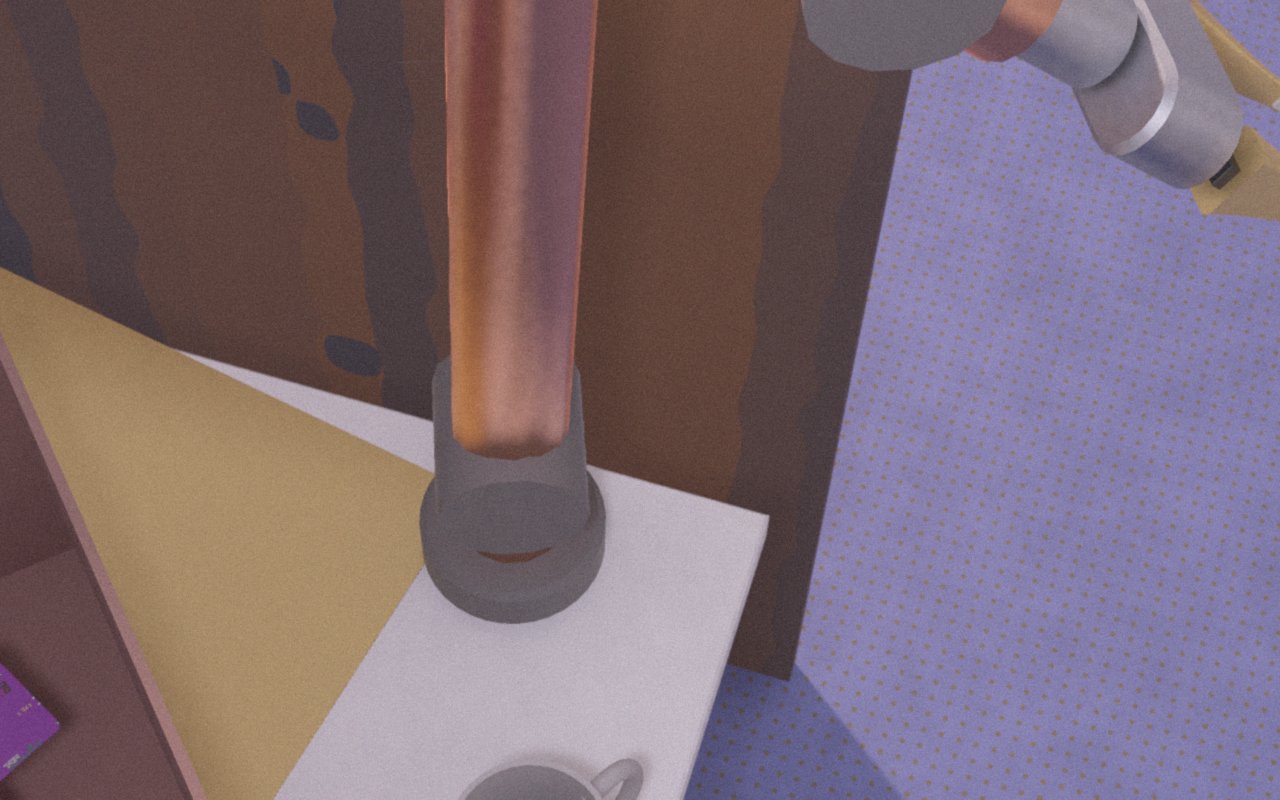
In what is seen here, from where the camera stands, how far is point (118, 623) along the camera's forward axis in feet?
3.31

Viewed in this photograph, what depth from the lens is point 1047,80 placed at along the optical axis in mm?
2374

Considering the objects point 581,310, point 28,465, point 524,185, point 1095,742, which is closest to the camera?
point 524,185

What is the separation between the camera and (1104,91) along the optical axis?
3.093ft

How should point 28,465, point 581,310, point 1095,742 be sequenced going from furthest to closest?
point 1095,742 > point 581,310 > point 28,465

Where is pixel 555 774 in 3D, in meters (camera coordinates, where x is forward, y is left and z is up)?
(1.108, 0.041, -0.182)

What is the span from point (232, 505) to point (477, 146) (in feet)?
1.40

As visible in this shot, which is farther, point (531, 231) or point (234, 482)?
point (234, 482)

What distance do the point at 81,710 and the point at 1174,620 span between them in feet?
3.74

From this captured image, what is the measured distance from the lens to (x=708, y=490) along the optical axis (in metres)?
1.77

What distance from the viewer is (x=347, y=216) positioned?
62.93 inches

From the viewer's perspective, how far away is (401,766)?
121.3 cm

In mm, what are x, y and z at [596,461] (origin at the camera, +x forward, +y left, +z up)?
(1783, 34, -48)

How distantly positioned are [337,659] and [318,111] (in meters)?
0.42

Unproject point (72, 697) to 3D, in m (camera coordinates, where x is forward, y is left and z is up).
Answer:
(1.224, 0.305, -0.160)

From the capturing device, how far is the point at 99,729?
47.84 inches

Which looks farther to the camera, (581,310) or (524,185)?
(581,310)

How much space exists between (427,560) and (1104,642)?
3.145ft

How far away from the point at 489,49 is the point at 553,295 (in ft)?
0.58

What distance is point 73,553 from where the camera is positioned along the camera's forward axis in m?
1.27

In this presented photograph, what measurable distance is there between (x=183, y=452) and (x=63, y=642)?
13.3 centimetres

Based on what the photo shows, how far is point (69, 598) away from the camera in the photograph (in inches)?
49.40

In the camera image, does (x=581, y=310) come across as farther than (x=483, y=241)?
Yes
